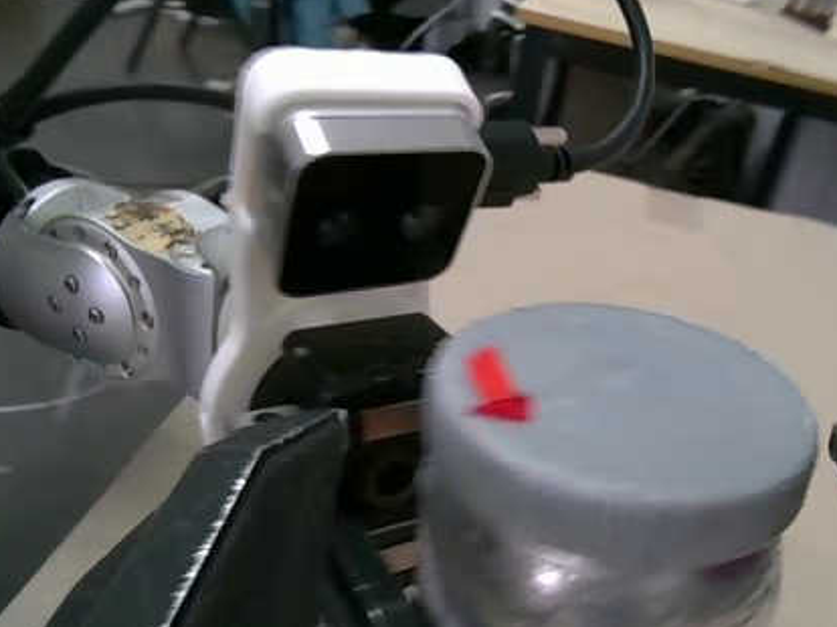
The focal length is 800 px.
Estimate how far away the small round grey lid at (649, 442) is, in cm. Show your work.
True span ≈ 4.5 cm
Opposite edges: (427, 383), (806, 485)
Apparent span = √((806 − 427)² + (485 − 383)²) = 392 px
Depth = focal length × true span ÷ apparent span = 800 × 4.5 ÷ 392 = 9.2 cm
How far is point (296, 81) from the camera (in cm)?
13.5
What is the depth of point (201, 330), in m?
0.232
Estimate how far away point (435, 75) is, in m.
0.149
